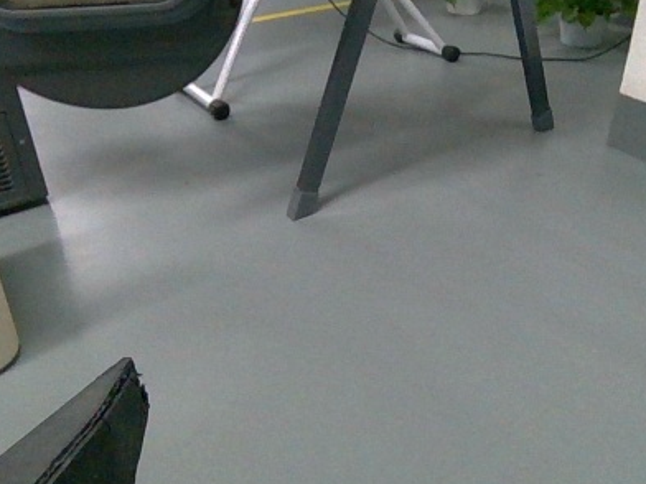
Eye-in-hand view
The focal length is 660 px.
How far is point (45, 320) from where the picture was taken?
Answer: 39 inches.
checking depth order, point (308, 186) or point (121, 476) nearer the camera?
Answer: Point (121, 476).
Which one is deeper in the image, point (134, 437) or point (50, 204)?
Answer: Point (50, 204).
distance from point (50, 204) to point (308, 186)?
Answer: 20 inches.
